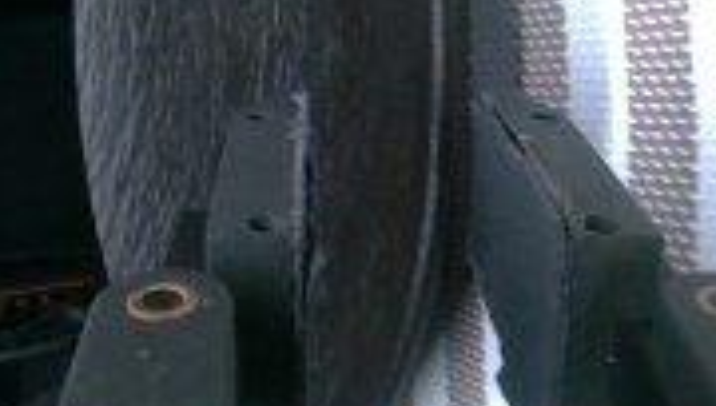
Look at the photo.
<question>What distance is the surface at (49, 173) from the camera at? I need it in millimetres. Tell me briefly.</question>
<answer>Approximately 1309 mm.</answer>
<question>I need to know which of the surface at (173, 348) and the surface at (662, 53) is farther from the camera. Tell me briefly.</question>
<answer>It's the surface at (662, 53).</answer>
<question>Could you check if the surface at (149, 228) is closer to the camera than 100 mm?</question>
<answer>no</answer>
<question>In this photo, does the surface at (272, 360) lie less than 50 mm from the point the shot was taken from?</question>
<answer>no</answer>
<question>Measure how far the surface at (662, 53) and the surface at (149, 228) are from each other. I need it in millimetres. Tell me briefly.</question>
<answer>Roughly 181 mm in a straight line.</answer>
<question>Using depth, how far is the surface at (49, 173) from the surface at (634, 33)? I need it in millimetres. Tell me briefly.</question>
<answer>It's about 1295 mm.</answer>
<question>what's the real distance the surface at (272, 360) to the surface at (714, 101)
I need it in millimetres. Tell me briefly.</question>
<answer>69 mm or so.</answer>
